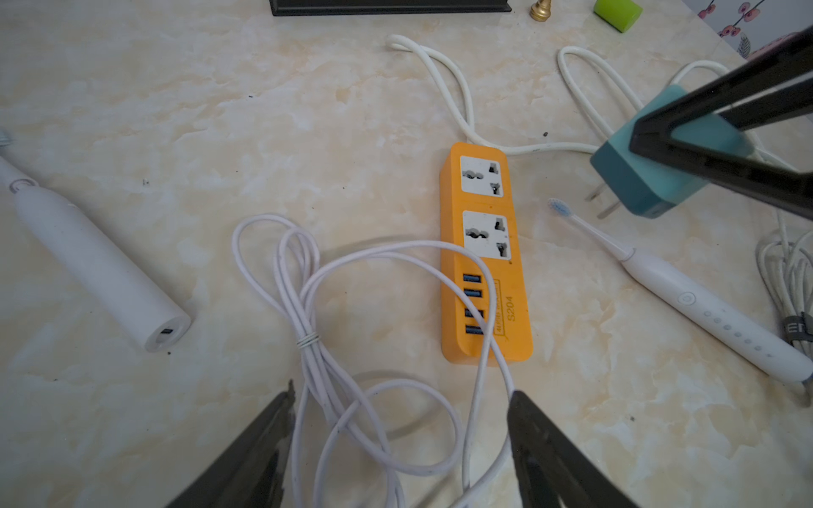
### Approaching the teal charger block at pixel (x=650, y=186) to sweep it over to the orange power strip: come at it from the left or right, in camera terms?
Right.

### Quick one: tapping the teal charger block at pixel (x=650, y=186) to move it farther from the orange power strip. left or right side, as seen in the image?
Left.

